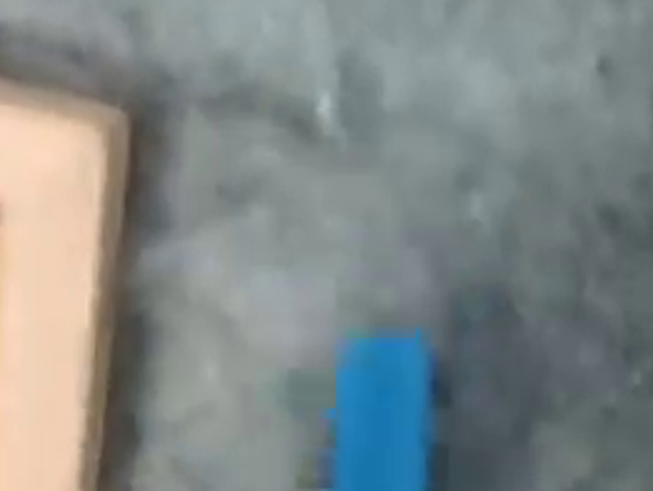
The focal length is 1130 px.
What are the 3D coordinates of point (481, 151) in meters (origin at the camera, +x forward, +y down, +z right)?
(0.112, -0.009, 0.015)

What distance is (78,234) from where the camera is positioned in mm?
110

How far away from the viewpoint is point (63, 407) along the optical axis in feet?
0.38

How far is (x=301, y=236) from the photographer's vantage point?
0.12 meters

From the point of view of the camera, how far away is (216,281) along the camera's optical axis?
11.9 cm

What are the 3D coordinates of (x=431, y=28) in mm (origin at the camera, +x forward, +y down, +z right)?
(108, -20, 10)

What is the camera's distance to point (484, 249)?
0.12 m

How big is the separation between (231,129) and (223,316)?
0.02 metres

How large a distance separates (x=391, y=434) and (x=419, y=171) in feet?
0.09

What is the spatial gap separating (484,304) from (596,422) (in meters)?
0.02

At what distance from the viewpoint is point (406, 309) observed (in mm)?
121

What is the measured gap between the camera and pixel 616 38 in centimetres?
10.7

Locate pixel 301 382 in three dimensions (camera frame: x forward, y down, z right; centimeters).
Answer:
(12.4, 1.5, -0.3)

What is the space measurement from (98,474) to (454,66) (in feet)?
0.20

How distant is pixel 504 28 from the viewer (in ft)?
0.35

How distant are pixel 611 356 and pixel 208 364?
0.142ft

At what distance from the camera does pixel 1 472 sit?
121mm
